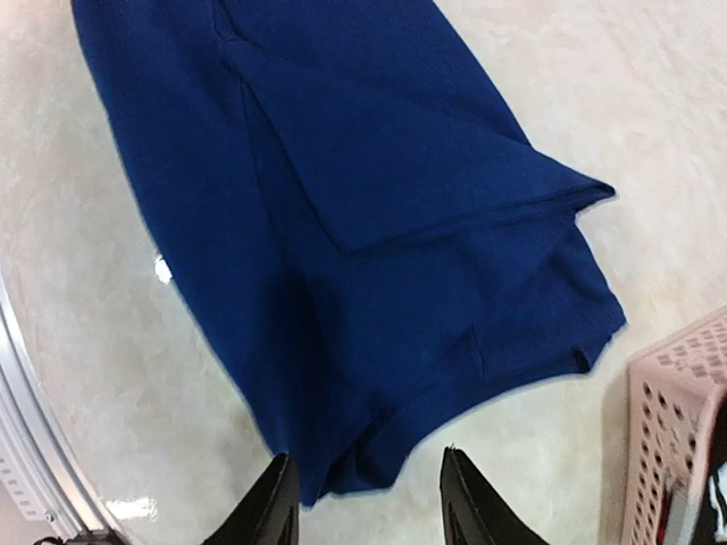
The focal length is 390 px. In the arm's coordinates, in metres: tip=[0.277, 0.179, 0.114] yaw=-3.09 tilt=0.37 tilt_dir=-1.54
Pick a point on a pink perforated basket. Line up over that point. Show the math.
Pink perforated basket: at (677, 379)
Spot straight below the gripper: (366, 359)
Error right in the picture ≈ 0.170 m
Error up in the picture ≈ -0.015 m
Picture right, in the arm's axes = (cos(yaw), sin(yaw)) = (cos(-3.09), sin(-3.09)) = (-0.999, -0.052)
Picture up, in the arm's axes = (-sin(yaw), cos(yaw)) = (0.052, -0.999)
Move = error right * picture right + error up * picture up = 0.170 * (-0.999, -0.052) + (-0.015) * (0.052, -0.999) = (-0.171, 0.006) m
Goal = tip + move = (0.277, 0.179) + (-0.171, 0.006) = (0.106, 0.185) m
Length of the move = sqrt((-0.171)^2 + 0.006^2) = 0.171 m
Lined up before the move (within 0.02 m)? 0.171 >= 0.02, so no
